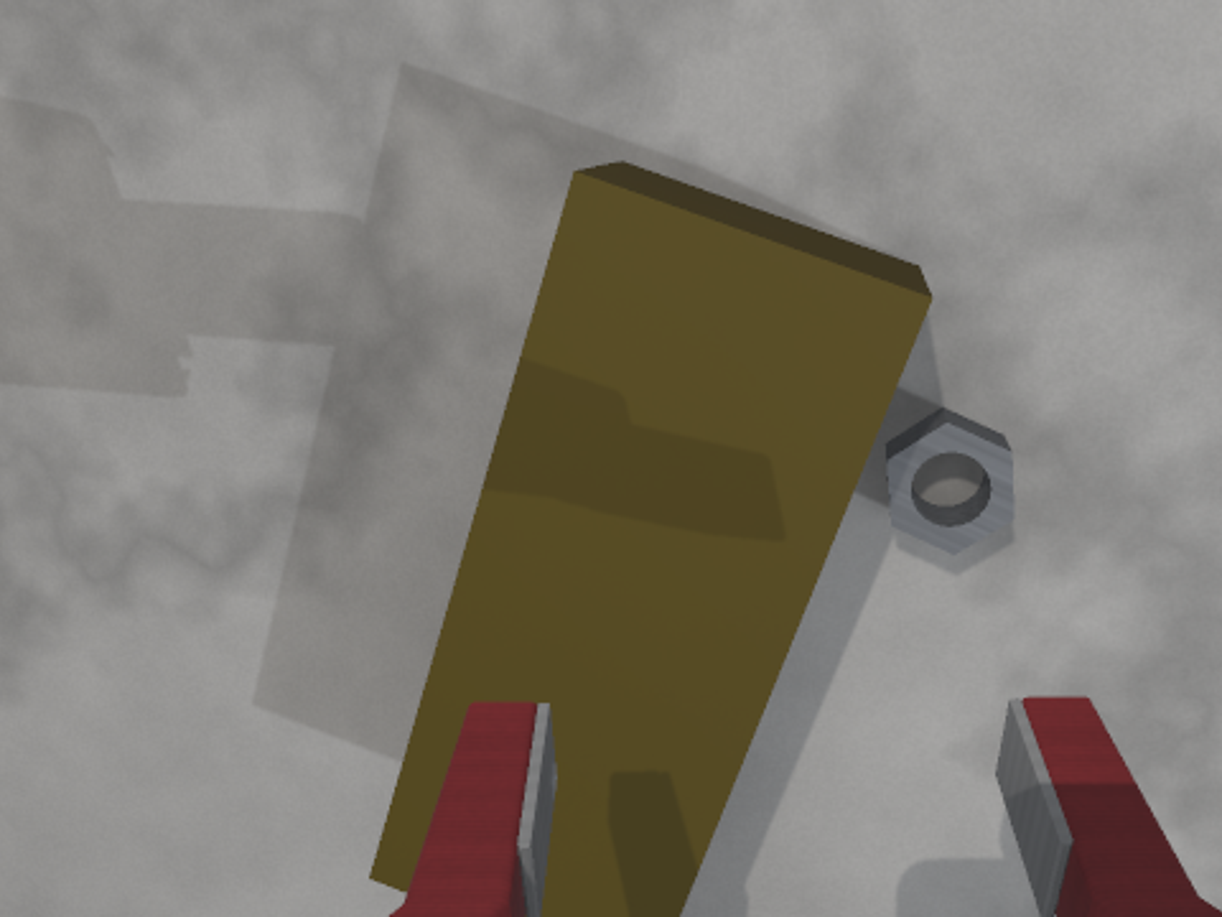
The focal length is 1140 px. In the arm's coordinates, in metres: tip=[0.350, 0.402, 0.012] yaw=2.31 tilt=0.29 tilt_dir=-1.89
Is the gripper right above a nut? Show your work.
Nut: at (961, 515)
Going straight down, the gripper lands at: (794, 596)
Gap right in the picture ~ 0.025 m
Gap up in the picture ~ 0.003 m
Picture right, in the arm's axes = (cos(yaw), sin(yaw)) = (cos(2.31), sin(2.31)) = (-0.674, 0.739)
Picture up, in the arm's axes = (-sin(yaw), cos(yaw)) = (-0.739, -0.674)
Move = gap right * picture right + gap up * picture up = 0.025 * (-0.674, 0.739) + 0.003 * (-0.739, -0.674) = (-0.019, 0.016) m
New position = tip + move = (0.350, 0.402) + (-0.019, 0.016) = (0.331, 0.418) m
Length of the move = sqrt((-0.019)**2 + 0.016**2) = 0.025 m
Lined up (within 0.02 m)? 0.025 >= 0.02, so no
